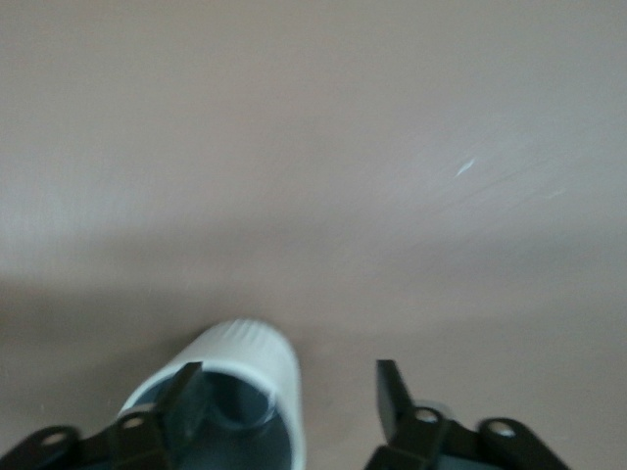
depth of the cup at (230, 387):
23.5 centimetres.
the spot at pixel (514, 386) z-depth:
25.3 centimetres.
camera range to the spot at pixel (49, 277):
25.1 centimetres.
farther from viewpoint the spot at pixel (192, 345) vs the spot at pixel (557, 412):
The spot at pixel (557, 412).
the spot at pixel (177, 214) z distance from camera:
25.2 centimetres.
the spot at pixel (20, 368) camera depth:
25.1 centimetres.
the spot at pixel (75, 260) camera depth:
25.1 centimetres.
